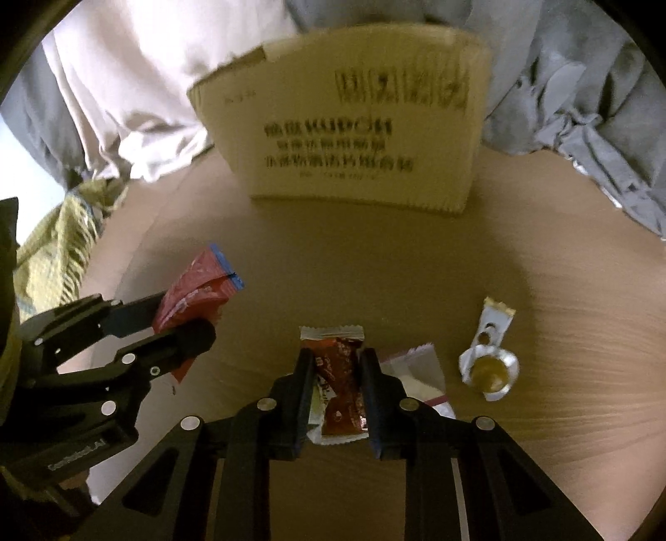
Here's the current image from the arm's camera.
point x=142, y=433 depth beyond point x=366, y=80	49 millimetres
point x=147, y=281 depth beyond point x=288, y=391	173 millimetres
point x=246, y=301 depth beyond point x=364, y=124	57 millimetres
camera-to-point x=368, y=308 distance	188 millimetres
